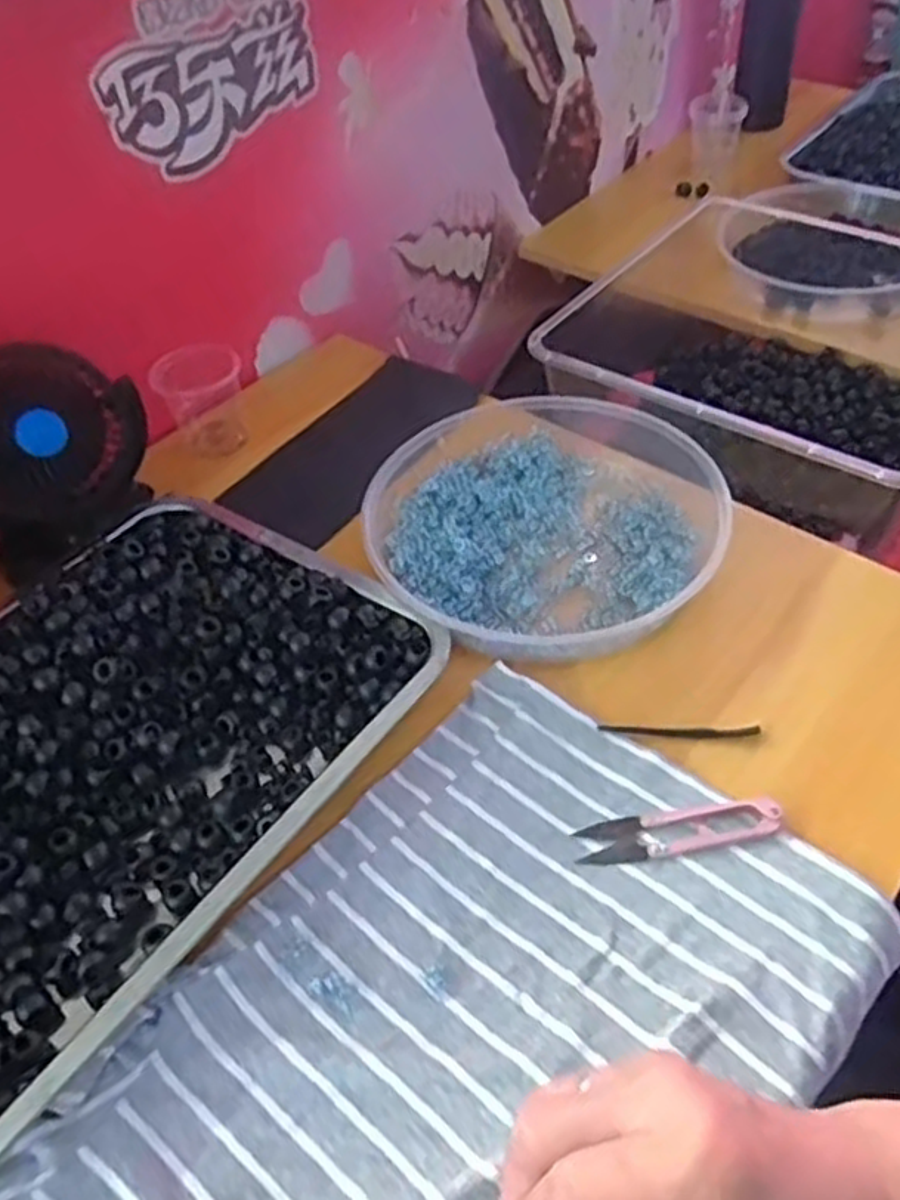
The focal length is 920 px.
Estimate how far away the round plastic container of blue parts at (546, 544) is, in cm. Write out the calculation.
Edge pixels: (362, 527), (733, 527)
True span ≈ 24.2 cm
Span in the image = 733 - 362 = 371 px
Distance from the camera = focal length * true span / span in the image = 920 * 24.2 / 371 = 60.0 cm
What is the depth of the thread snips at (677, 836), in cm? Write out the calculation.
Edge pixels: (574, 837), (780, 808)
True span ≈ 10.4 cm
Span in the image = sqrt((780 - 574)^2 + (837 - 808)^2) = 208 px
Distance from the camera = focal length * true span / span in the image = 920 * 10.4 / 208 = 46.0 cm
